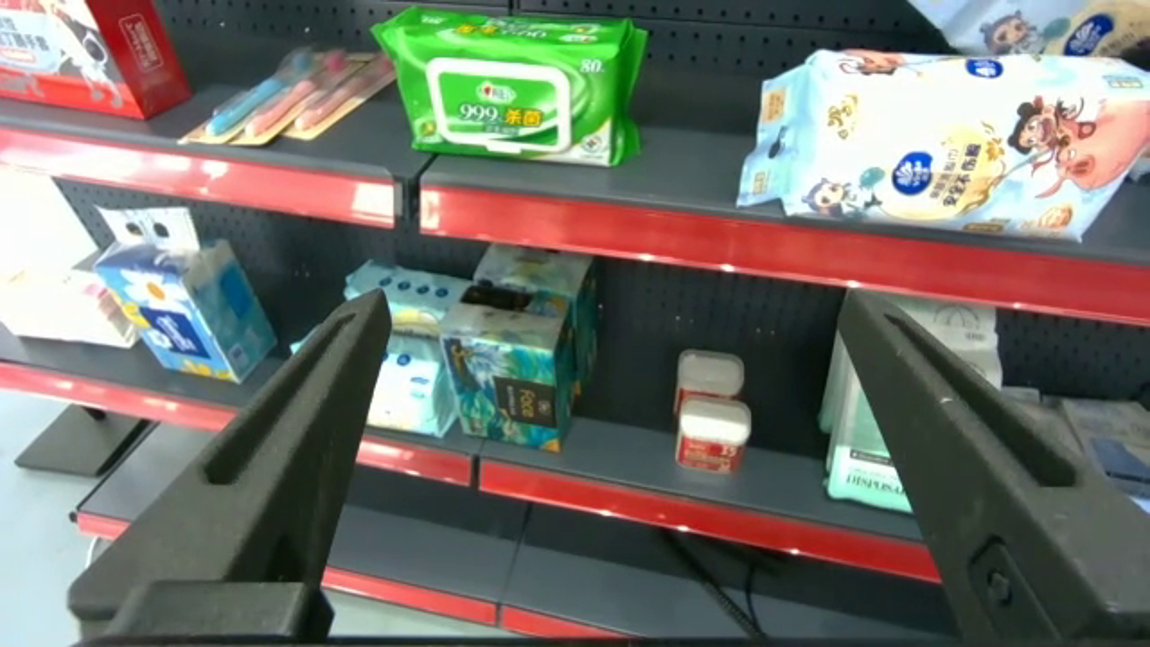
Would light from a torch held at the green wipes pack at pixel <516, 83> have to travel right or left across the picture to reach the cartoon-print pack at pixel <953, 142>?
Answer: right
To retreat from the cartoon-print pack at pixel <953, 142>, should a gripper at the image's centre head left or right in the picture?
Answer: left
